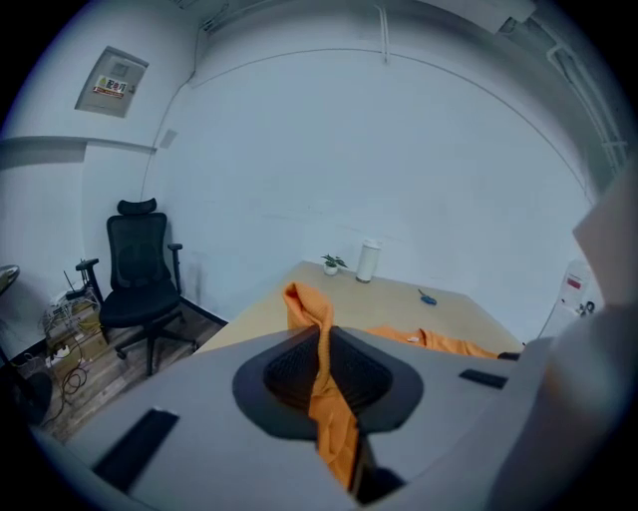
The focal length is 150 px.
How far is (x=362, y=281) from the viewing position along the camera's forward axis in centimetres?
66.4

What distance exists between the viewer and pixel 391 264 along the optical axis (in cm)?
73.6

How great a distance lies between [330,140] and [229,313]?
1345 millimetres

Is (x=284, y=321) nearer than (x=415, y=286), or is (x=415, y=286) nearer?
(x=284, y=321)

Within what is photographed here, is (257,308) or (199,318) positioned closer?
(257,308)

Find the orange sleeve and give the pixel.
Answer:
[324, 369]

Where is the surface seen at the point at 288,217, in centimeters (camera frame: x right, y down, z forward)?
(-17.7, -19.7, 77.3)

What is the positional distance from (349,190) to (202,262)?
1.137 metres

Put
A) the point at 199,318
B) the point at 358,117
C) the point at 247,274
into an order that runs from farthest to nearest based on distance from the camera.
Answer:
the point at 199,318, the point at 247,274, the point at 358,117

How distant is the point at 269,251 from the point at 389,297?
661mm

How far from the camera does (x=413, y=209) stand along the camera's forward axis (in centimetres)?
65.3

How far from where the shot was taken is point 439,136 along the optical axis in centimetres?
53.2

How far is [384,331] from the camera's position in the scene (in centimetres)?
32.6

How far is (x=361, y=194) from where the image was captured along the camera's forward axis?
68.4 cm

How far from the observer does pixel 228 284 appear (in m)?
0.961

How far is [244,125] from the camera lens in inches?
27.00

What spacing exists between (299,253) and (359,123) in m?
0.743

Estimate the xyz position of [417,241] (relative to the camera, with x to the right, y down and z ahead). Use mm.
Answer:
(477, -66, 685)
